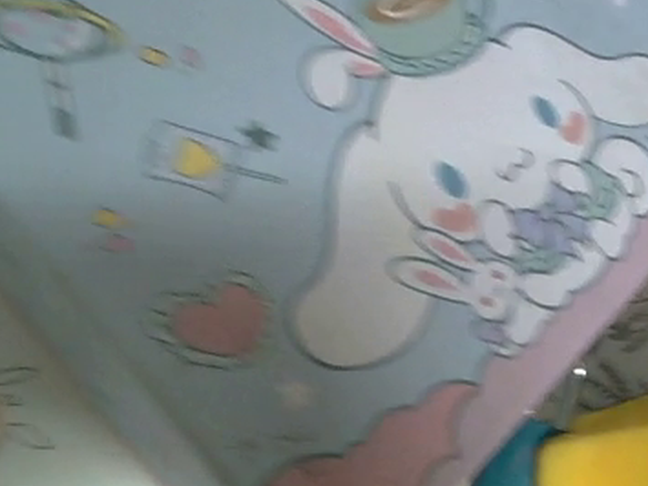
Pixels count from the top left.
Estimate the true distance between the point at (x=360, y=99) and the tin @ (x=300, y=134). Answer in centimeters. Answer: 1.6 cm
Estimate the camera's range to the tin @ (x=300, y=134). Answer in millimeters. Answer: Roughly 134 mm from the viewpoint.
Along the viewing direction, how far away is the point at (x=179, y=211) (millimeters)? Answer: I'd say 123 mm.
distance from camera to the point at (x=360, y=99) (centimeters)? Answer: About 14.1 cm.
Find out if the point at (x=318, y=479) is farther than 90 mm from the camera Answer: Yes.
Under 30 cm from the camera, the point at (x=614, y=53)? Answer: Yes.
